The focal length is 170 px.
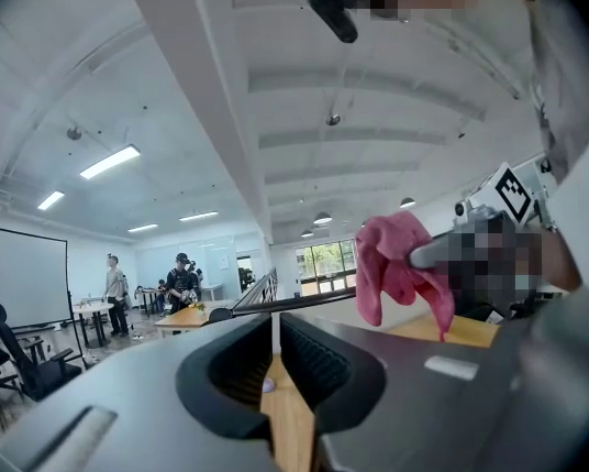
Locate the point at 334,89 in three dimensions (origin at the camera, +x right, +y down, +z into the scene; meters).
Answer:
(0.674, -2.277, 2.083)

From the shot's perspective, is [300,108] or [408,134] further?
[408,134]

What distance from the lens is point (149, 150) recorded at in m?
2.269

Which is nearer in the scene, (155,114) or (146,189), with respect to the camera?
(155,114)

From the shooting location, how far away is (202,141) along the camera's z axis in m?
2.616

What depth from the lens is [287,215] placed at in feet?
19.580

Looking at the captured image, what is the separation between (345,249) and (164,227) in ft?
20.442

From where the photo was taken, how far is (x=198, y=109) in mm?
714

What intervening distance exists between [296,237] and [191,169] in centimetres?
385.8

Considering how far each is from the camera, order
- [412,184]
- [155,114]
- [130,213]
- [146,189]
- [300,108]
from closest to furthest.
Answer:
[155,114] → [300,108] → [146,189] → [130,213] → [412,184]

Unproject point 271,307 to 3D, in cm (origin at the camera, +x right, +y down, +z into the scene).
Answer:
(-11.7, 38.6, 84.5)

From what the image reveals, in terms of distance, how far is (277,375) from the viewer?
0.580m

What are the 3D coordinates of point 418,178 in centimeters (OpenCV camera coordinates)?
(461.4, -209.5, 530.4)

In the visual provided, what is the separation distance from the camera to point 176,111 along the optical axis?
1814 millimetres

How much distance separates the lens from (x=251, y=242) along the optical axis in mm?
5229

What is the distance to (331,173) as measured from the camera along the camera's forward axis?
4.550 meters

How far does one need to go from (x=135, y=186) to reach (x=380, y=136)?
6.104m

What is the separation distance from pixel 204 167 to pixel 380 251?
164.66 inches

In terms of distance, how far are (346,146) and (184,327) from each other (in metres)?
4.499

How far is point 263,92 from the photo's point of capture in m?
1.991

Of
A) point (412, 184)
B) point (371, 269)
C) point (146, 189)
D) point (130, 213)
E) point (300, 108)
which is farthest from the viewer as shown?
point (412, 184)

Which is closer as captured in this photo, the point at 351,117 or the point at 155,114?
the point at 155,114

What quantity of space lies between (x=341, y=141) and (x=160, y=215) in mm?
5692
